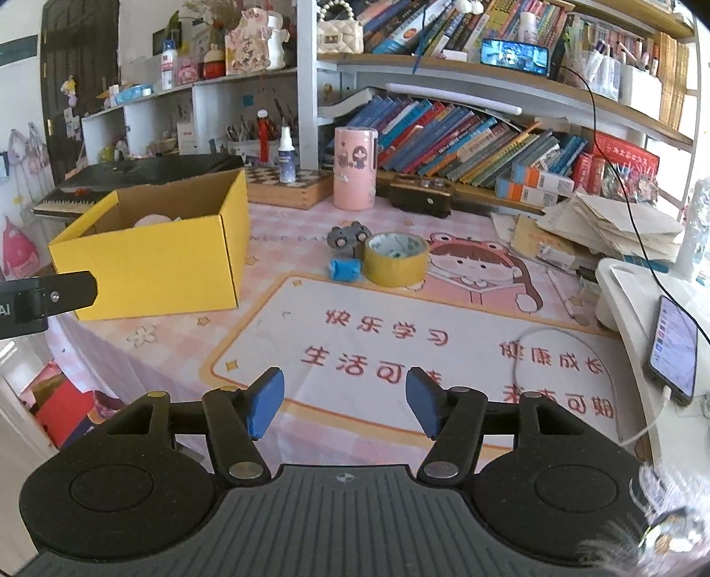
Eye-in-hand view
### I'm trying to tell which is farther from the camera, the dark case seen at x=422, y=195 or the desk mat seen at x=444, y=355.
The dark case

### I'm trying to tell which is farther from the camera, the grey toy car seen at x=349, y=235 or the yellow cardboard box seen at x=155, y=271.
The grey toy car

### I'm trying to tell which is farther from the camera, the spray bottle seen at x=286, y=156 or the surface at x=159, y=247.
The spray bottle seen at x=286, y=156

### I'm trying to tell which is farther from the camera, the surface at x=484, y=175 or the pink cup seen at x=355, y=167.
The surface at x=484, y=175

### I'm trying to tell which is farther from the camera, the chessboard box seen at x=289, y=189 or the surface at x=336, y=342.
The chessboard box seen at x=289, y=189

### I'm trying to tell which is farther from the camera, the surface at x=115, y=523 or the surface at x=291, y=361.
The surface at x=291, y=361

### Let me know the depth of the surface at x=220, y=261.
Around 341 millimetres

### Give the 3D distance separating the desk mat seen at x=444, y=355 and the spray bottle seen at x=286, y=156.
Around 505 millimetres

